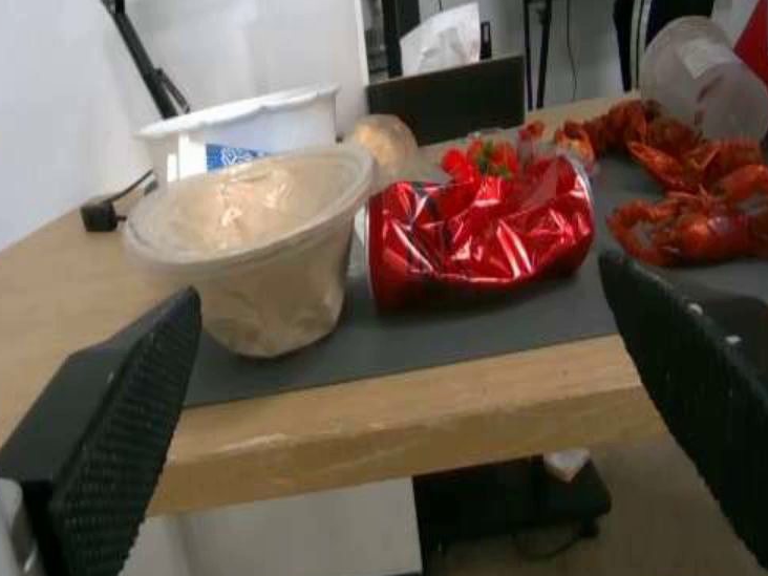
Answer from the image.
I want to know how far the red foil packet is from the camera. roughly 291 millimetres
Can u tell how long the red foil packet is roughly 125 millimetres
